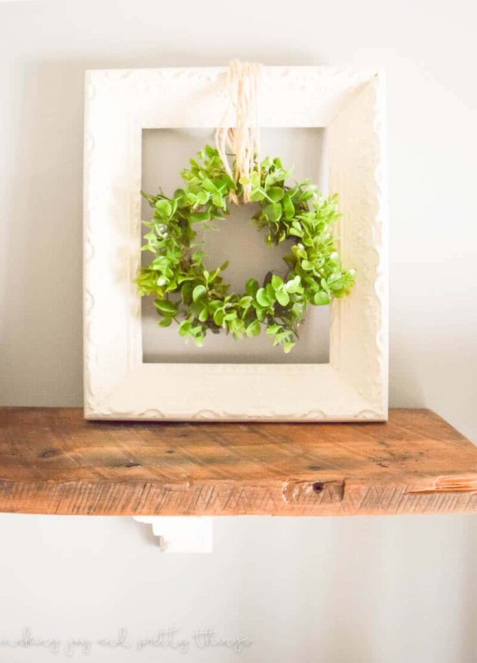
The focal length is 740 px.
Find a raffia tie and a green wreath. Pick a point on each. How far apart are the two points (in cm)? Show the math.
Raffia tie: at (241, 126), depth ≈ 75.3 cm
Green wreath: at (209, 287), depth ≈ 77.6 cm
Difference across the image ≈ 16.5 cm
Depth difference = 77.6 − 75.3 = 2.3 cm
Total distance = √(difference across the image² + depth difference²) = √(16.5² + 2.3²) = 16.7 cm
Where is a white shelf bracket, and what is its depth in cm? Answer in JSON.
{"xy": [181, 532], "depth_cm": 83.3}
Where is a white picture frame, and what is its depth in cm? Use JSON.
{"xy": [123, 244], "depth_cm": 78.1}
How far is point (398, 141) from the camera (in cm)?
80.8
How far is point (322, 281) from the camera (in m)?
0.753
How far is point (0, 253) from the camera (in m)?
0.827
